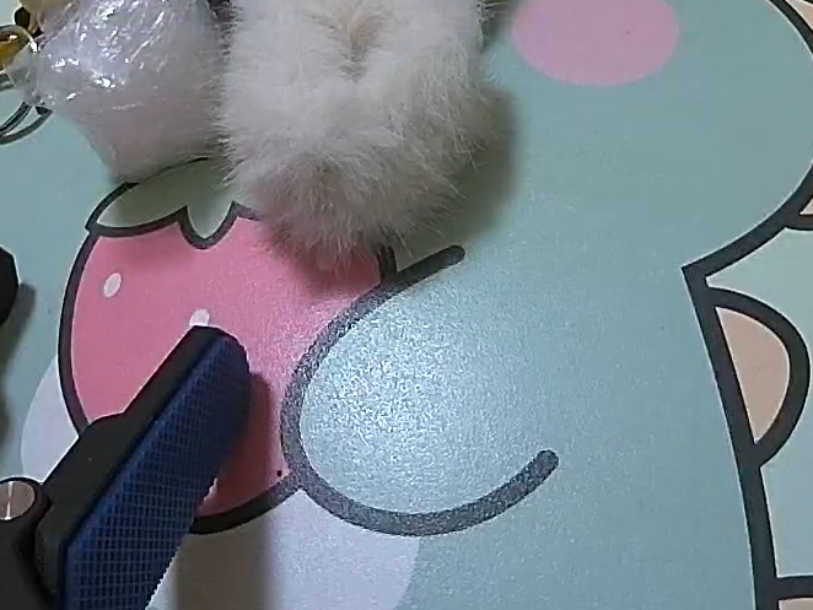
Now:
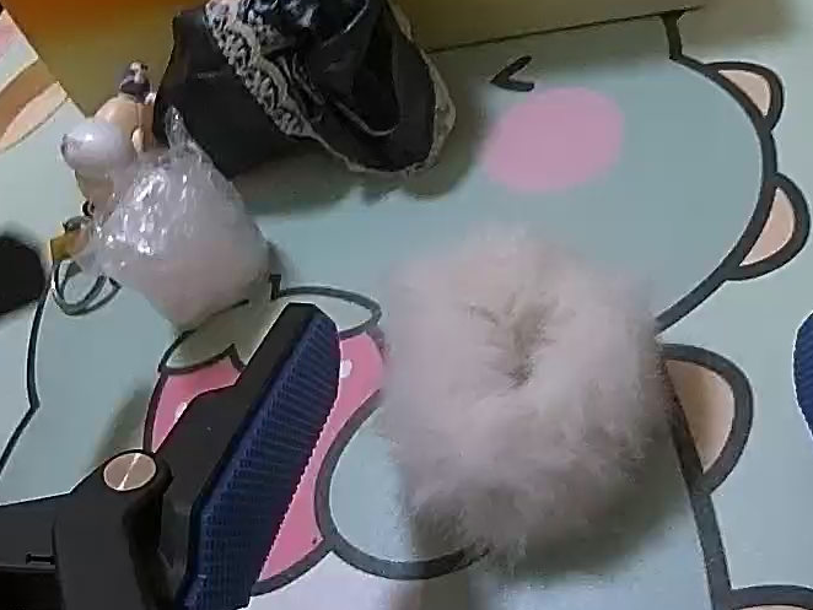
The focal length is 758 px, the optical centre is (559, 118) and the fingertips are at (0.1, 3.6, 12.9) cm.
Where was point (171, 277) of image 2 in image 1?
[126, 118]
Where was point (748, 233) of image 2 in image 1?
[809, 180]
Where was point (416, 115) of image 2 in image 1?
out of view
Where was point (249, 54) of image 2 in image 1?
out of view
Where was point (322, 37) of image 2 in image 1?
out of view
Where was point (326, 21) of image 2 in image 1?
out of view
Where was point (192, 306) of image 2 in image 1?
[142, 156]
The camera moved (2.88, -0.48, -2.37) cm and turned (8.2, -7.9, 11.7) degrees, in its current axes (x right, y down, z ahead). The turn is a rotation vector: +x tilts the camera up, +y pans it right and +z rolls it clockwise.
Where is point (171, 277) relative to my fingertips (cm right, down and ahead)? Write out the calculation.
In image 1: (126, 118)
Lens distortion: significant, but it mostly cancels in the depth
With the camera's turn undone = (126, 118) rotated by (-8.2, 7.9, -11.7) degrees = (268, 297)
Parallax in x = 268 - 171 = 97 px
Pixels from centre = 268 - 559 = -291 px
Depth = (focal length · move right - pixels from centre · move ahead) / parallax = (758 · 2.88 - (-291) · (-2.37)) / 97 = (2183.04 - 689.67) / 97 = 1493.37 / 97 = 15.4 cm
Right of the camera ≈ -8.9 cm
Down from the camera ≈ 3.6 cm
From the fingertips = (right, down, depth) - fingertips = (-8.9, 3.6, 15.4) - (0.1, 3.6, 12.9) = (-9.0, 0.0, 2.5) cm
Between the fingers? no
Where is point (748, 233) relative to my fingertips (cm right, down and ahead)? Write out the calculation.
In image 1: (809, 180)
Lens distortion: small
With the camera's turn undone = (809, 180) rotated by (-8.2, 7.9, -11.7) degrees = (956, 230)
Parallax in x = 956 - 748 = 208 px
Pixels from centre = 956 - 559 = 397 px
Depth = (focal length · move right - pixels from centre · move ahead) / parallax = (758 · 2.88 - 397 · (-2.37)) / 208 = (2183.04 - (-940.89)) / 208 = 3123.93 / 208 = 15.0 cm
Right of the camera ≈ 3.9 cm
Down from the camera ≈ 2.4 cm
From the fingertips = (right, down, depth) - fingertips = (3.9, 2.4, 15.0) - (0.1, 3.6, 12.9) = (3.8, -1.2, 2.1) cm
Between the fingers? no
